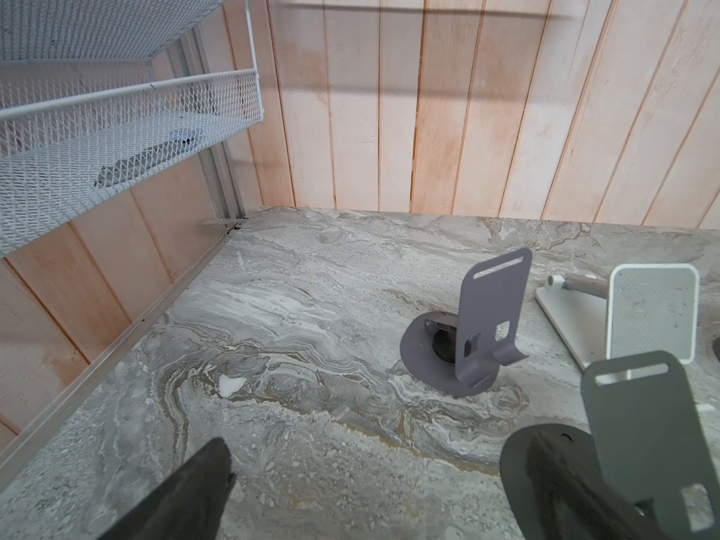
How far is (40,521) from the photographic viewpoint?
0.177 meters

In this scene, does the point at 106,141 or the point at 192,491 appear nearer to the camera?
the point at 192,491

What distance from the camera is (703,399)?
21.2 cm

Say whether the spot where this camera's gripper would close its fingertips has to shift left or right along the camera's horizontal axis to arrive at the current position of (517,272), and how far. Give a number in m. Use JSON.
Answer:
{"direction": "right", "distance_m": 0.098}

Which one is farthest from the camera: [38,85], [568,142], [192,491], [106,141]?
[568,142]

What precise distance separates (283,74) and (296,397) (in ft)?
1.261

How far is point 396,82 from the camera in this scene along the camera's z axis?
1.311 feet

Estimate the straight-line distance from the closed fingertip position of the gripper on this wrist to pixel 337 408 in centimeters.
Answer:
13.6

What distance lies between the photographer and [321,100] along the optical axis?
16.71 inches

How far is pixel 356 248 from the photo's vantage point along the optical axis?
1.275ft

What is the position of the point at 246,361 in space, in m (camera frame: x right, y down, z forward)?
(-0.093, 0.072, 0.258)

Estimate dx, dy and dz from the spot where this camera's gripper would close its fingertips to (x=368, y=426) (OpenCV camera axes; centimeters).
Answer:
(0.1, 4.9, 11.6)

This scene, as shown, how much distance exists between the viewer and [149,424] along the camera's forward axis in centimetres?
21.9

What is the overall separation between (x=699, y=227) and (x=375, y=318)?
1.709 feet

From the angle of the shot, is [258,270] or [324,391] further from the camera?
[258,270]

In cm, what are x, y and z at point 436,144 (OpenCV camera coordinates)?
(11.0, -16.5, 42.7)

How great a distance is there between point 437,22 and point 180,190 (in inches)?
14.97

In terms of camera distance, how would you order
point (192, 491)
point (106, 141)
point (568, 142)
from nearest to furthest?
point (192, 491), point (106, 141), point (568, 142)

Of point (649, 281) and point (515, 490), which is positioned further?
point (649, 281)

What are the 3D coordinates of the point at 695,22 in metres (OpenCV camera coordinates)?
(0.375, -0.258, 0.323)

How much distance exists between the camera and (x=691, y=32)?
1.073 ft

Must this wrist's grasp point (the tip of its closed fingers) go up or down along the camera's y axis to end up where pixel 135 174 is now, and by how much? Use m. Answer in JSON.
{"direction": "up", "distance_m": 0.114}

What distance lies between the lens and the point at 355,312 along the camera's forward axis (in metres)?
0.297

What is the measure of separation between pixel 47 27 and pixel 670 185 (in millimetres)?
668

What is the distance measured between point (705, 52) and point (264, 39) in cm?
52.5

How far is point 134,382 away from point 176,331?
5.1 cm

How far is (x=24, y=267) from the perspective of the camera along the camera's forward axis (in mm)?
264
